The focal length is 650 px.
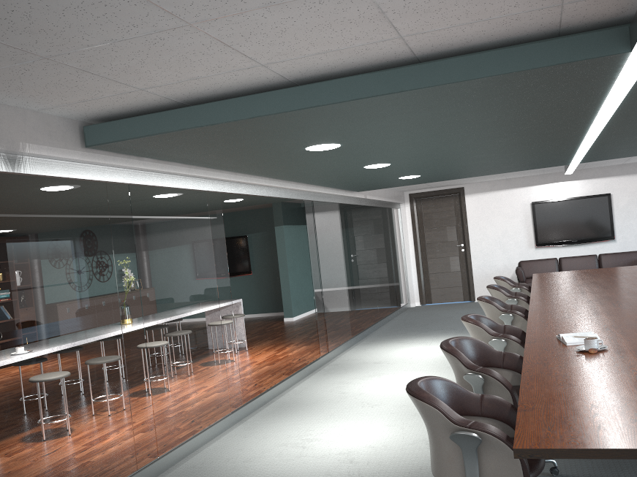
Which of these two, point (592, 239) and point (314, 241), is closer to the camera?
point (314, 241)

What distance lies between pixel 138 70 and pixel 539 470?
2.30m

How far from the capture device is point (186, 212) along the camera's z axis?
4831 millimetres

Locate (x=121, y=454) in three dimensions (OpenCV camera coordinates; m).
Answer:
(-1.17, 1.28, 3.82)

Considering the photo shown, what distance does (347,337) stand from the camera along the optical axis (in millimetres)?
8285

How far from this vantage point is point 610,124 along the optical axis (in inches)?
192

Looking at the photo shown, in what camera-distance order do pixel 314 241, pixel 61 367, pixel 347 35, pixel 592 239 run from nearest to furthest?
pixel 347 35
pixel 61 367
pixel 314 241
pixel 592 239

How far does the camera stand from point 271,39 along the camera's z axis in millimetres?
2603

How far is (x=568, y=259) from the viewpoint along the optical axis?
35.1 feet

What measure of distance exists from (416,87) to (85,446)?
259 centimetres

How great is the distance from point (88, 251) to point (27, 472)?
48.3 inches

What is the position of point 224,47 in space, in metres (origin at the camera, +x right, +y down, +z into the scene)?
(-0.38, -0.77, 2.63)

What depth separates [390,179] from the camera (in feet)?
24.8

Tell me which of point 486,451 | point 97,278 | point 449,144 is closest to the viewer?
point 486,451

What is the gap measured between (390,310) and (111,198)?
286 inches

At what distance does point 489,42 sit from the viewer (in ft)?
9.69

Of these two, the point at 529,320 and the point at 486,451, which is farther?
the point at 529,320

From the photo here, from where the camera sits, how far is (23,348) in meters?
3.21

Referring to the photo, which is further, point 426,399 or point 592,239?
point 592,239

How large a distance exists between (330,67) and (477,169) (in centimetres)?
475

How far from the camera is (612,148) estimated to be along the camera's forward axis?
6.68 meters

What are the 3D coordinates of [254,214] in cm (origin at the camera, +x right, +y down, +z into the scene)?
(-132, -49, 1338)

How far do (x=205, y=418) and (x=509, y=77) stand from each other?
3233mm
